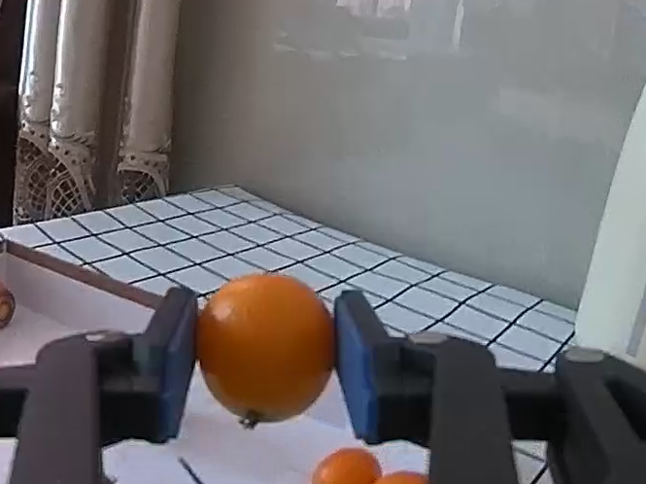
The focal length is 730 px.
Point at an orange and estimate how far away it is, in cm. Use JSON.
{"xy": [267, 340], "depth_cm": 12.3}
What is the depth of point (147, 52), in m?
0.809
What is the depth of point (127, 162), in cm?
83.3
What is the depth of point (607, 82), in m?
0.561
